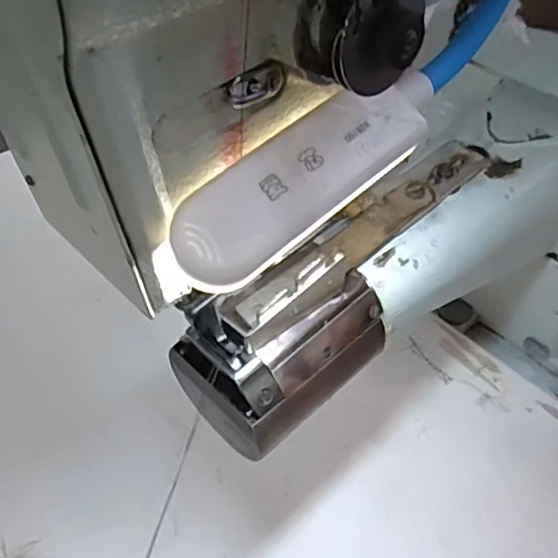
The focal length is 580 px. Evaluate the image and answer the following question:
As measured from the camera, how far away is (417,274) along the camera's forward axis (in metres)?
0.280

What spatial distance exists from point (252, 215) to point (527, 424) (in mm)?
320

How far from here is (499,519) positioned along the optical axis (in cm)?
34.7

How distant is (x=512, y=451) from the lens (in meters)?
0.374

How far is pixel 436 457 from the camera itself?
0.373 m

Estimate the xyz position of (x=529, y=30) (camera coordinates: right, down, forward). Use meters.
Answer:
(0.148, -0.146, 0.343)

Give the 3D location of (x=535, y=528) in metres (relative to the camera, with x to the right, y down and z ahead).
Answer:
(0.154, 0.150, 0.343)

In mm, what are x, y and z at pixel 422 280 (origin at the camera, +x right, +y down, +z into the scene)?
(69, 1, 281)

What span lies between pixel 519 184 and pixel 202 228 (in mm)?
232

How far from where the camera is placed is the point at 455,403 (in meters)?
0.396

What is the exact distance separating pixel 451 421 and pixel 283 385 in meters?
0.193

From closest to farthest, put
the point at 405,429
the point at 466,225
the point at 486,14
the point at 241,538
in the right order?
the point at 486,14
the point at 466,225
the point at 241,538
the point at 405,429

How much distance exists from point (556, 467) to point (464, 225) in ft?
0.601

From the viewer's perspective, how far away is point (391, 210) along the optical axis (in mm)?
283

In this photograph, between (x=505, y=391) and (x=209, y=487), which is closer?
(x=209, y=487)

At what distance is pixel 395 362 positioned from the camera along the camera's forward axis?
1.380ft

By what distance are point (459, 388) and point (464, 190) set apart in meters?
0.163

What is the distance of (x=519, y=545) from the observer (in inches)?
13.25

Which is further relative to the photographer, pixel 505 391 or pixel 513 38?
pixel 505 391

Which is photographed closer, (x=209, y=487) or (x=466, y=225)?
(x=466, y=225)

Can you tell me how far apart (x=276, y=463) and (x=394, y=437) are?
80mm

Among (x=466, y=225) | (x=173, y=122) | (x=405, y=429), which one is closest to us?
(x=173, y=122)

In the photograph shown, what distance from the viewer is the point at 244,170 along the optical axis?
0.463 ft
